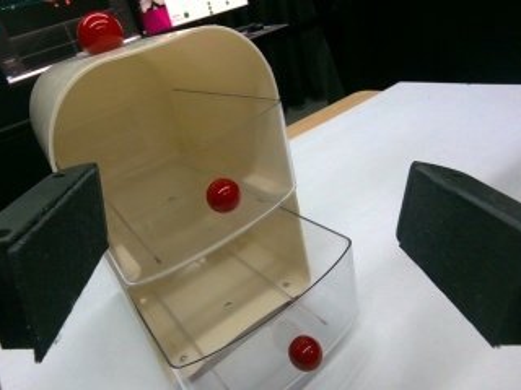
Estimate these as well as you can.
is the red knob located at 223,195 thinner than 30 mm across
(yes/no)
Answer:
yes
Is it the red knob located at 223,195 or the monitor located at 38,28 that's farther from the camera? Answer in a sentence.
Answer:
Of the two, the red knob located at 223,195 and the monitor located at 38,28, the farther is the monitor.
